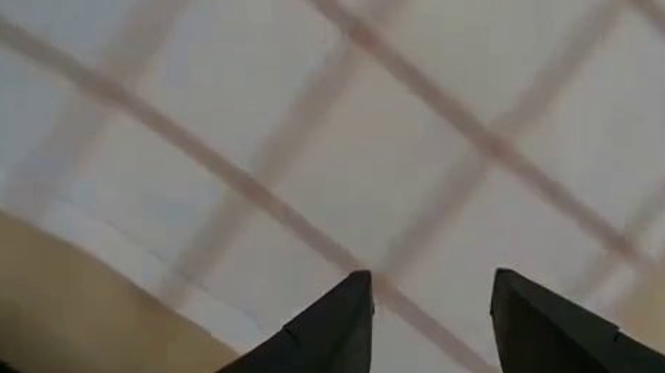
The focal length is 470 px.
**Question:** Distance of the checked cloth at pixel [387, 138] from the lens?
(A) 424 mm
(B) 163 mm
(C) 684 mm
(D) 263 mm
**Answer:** (B)

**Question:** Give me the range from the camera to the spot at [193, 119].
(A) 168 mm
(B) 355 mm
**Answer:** (A)

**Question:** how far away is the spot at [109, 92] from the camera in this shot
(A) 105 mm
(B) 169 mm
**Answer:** (B)

